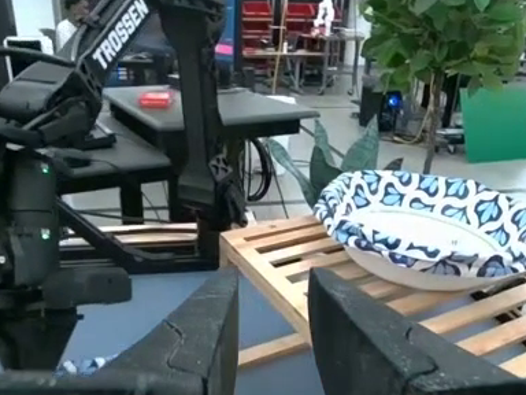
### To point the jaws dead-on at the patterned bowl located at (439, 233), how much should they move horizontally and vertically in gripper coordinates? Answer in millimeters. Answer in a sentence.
Move 184 mm to the right and 111 mm down.

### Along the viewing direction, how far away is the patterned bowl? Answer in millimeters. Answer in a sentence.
The camera is 417 mm from the patterned bowl.

